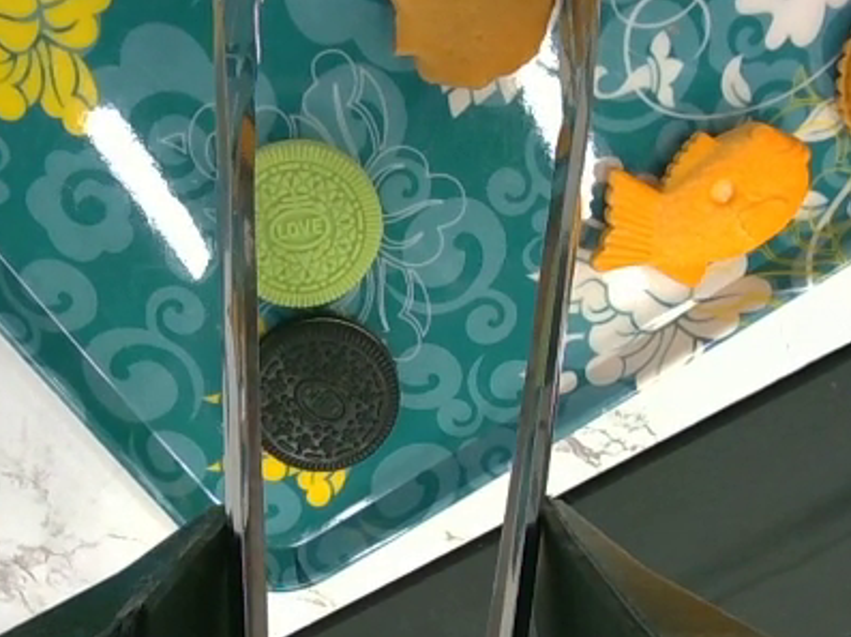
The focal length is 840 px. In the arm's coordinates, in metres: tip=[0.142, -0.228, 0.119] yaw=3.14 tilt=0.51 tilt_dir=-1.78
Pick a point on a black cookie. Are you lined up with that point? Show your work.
Black cookie: pixel (329, 378)
Going straight down, the gripper lands at: (347, 358)
Offset right in the picture ≈ -0.006 m
Offset up in the picture ≈ -0.006 m
Picture right, in the arm's axes = (cos(yaw), sin(yaw)) = (cos(3.14), sin(3.14)) = (-1.000, 0.002)
Picture up, in the arm's axes = (-sin(yaw), cos(yaw)) = (-0.002, -1.000)
Move = offset right * picture right + offset up * picture up = -0.006 * (-1.000, 0.002) + (-0.006) * (-0.002, -1.000) = (0.006, 0.006) m
Goal = tip + move = (0.142, -0.228) + (0.006, 0.006) = (0.148, -0.222) m
Distance to move = sqrt(0.006^2 + 0.006^2) = 0.008 m
Lined up (within 0.02 m)? 0.008 < 0.02, so yes
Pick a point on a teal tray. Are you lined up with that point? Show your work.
Teal tray: pixel (16, 91)
Going straight down, the gripper lands at: (347, 358)
Offset right in the picture ≈ -0.081 m
Offset up in the picture ≈ 0.071 m
Picture right, in the arm's axes = (cos(yaw), sin(yaw)) = (cos(3.14), sin(3.14)) = (-1.000, 0.002)
Picture up, in the arm's axes = (-sin(yaw), cos(yaw)) = (-0.002, -1.000)
Move = offset right * picture right + offset up * picture up = -0.081 * (-1.000, 0.002) + 0.071 * (-0.002, -1.000) = (0.081, -0.071) m
Goal = tip + move = (0.142, -0.228) + (0.081, -0.071) = (0.223, -0.299) m
Distance to move = sqrt(0.081^2 + (-0.071)^2) = 0.108 m
Lined up (within 0.02 m)? 0.108 >= 0.02, so no
